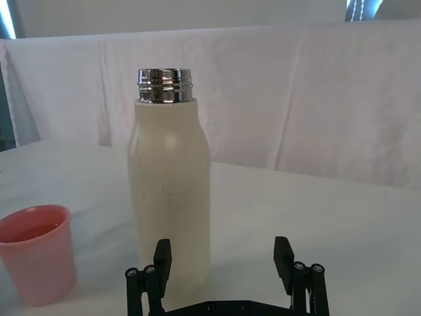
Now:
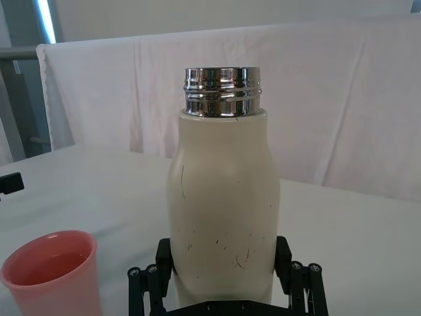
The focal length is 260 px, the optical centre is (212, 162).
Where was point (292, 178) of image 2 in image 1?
[248, 165]
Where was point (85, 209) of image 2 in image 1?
[56, 197]
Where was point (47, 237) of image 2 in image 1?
[26, 210]
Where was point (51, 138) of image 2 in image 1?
[16, 135]
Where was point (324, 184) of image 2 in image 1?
[276, 168]
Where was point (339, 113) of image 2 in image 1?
[285, 106]
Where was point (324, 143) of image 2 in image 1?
[274, 132]
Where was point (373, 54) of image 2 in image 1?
[309, 56]
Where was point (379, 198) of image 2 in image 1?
[318, 177]
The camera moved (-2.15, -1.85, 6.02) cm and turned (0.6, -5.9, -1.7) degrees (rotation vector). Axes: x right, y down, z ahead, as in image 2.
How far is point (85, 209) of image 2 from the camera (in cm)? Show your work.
Match in image 1: (56, 197)
Lens distortion: small
Corrected for the turn = (56, 197) rotated by (-0.6, 5.9, 1.7) degrees = (89, 194)
Disparity in y = 194 - 209 = -15 px
Pixels from centre = 194 - 162 = 32 px
Depth = (focal length * move down - pixels from centre * move ahead) / disparity = (260 * (-1.85) - 32 * 6.02) / (-15) = (-481 - 192.64) / (-15) = -673.64 / (-15) = 44.9 cm
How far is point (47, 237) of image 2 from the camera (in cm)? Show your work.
Match in image 1: (26, 210)
Lens distortion: small
Corrected for the turn = (26, 210) rotated by (-0.6, 5.9, 1.7) degrees = (62, 205)
Disparity in y = 205 - 237 = -32 px
Pixels from centre = 205 - 162 = 43 px
Depth = (focal length * move down - pixels from centre * move ahead) / disparity = (260 * (-1.85) - 43 * 6.02) / (-32) = (-481 - 258.86) / (-32) = -739.86 / (-32) = 23.1 cm
